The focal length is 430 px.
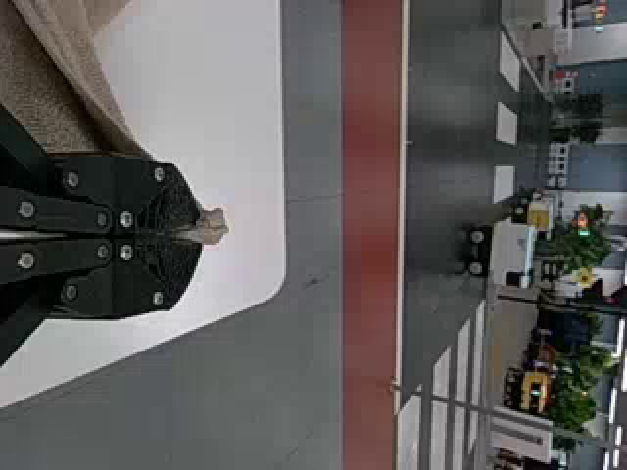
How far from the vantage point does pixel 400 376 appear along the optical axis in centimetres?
332.3

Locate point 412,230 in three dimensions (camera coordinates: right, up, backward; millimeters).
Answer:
(781, 38, -3306)

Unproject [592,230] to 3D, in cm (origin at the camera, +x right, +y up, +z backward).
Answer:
(547.6, 9.4, -793.0)

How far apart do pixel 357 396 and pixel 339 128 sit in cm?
165.4

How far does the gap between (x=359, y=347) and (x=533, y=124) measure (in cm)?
916.4

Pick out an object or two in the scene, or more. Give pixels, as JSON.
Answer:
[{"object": "small tuft", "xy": [214, 228]}]

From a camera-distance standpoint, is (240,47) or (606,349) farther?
(606,349)

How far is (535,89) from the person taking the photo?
9632mm

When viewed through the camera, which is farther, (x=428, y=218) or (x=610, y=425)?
(x=610, y=425)

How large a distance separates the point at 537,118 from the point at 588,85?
12.016 ft

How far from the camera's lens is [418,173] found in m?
3.326

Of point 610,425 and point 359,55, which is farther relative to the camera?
point 610,425

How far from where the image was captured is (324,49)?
2035 mm

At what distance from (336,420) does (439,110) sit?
105.14 inches

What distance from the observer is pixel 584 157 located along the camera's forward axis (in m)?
12.720

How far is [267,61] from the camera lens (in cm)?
50.8

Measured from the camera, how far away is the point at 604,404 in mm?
11668

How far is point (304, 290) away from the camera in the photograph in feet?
6.746
